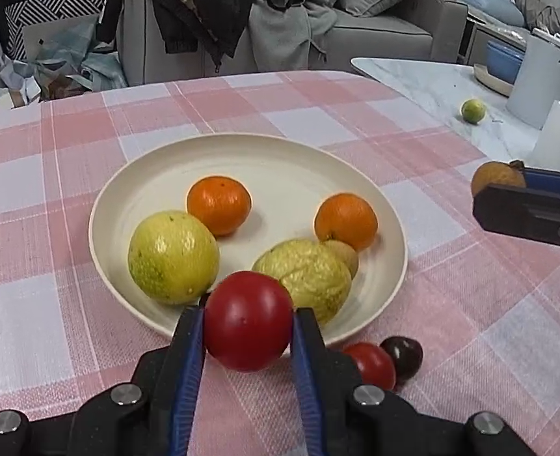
Looking at this photo, what's the depth of pixel (x=473, y=294)?
[A] 47.6 centimeters
[B] 25.3 centimeters
[B]
Range to pixel (x=235, y=197)?
[A] 16.8 centimeters
[B] 35.8 centimeters
[C] 24.5 centimeters
[C]
Please tell me the depth of pixel (x=202, y=161) as seen from the camera.
[A] 64.4 centimeters
[B] 44.1 centimeters
[C] 30.2 centimeters
[C]
Find the depth of pixel (x=506, y=12).
[A] 104.1 centimeters
[B] 309.0 centimeters
[C] 179.4 centimeters
[D] 60.4 centimeters
[C]
is pixel (x=361, y=216) closer than 10 centimeters to the camera
[A] No
[B] Yes
[A]
From this vantage point, how far off is pixel (x=10, y=150)?
[A] 63.6 centimeters
[B] 30.4 centimeters
[C] 133.4 centimeters
[B]
Next, the distance between pixel (x=506, y=12) and pixel (x=202, y=161).
[A] 234.9 centimeters
[B] 367.0 centimeters
[A]
